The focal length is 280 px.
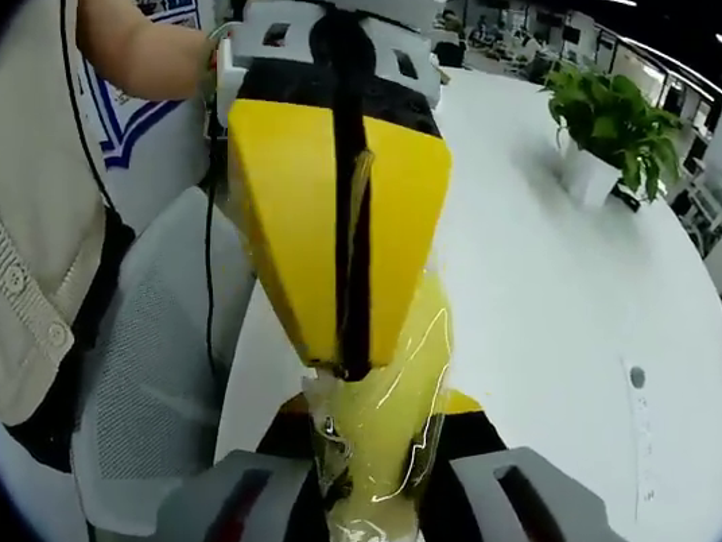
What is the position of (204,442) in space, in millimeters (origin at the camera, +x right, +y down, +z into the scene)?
(-207, 223, 279)

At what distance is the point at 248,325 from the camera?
369mm

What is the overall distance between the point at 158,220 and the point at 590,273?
679 mm

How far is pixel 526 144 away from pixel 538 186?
22.9 centimetres

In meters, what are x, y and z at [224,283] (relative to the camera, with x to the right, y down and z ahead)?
(-0.197, 0.019, 0.377)

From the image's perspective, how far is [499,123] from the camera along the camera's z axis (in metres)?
0.762

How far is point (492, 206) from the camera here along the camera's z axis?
0.500 m

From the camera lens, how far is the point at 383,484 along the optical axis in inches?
2.45

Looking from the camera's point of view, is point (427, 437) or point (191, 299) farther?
point (191, 299)

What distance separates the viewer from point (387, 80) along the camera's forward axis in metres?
0.071

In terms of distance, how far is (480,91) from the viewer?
1.001 meters

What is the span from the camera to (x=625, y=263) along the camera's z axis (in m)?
0.397

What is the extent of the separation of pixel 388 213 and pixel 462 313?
0.351 meters

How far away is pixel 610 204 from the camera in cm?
51.2

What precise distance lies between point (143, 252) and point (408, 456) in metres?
0.336

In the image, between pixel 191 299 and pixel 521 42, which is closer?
pixel 191 299

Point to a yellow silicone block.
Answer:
(385, 407)

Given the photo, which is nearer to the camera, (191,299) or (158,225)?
(158,225)
